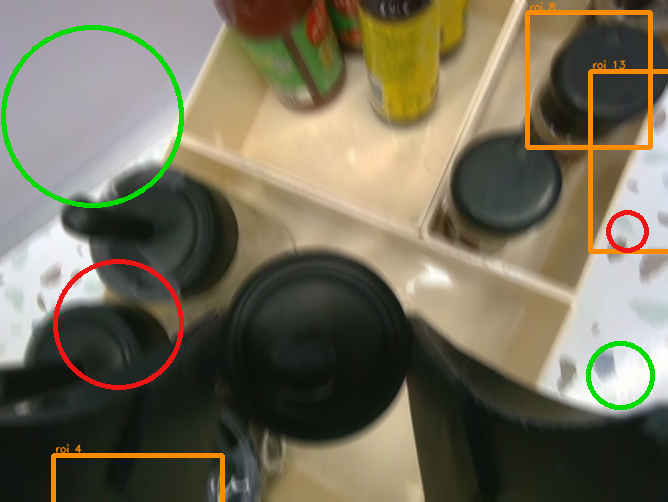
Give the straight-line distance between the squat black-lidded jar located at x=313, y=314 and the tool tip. Approximately 2.8cm.
